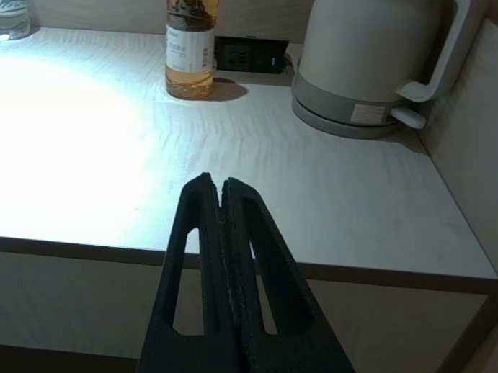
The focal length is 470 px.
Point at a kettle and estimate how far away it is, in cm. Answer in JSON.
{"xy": [375, 17], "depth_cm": 47.2}
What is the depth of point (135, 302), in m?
0.44
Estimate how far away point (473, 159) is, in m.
0.44
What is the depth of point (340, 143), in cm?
54.1
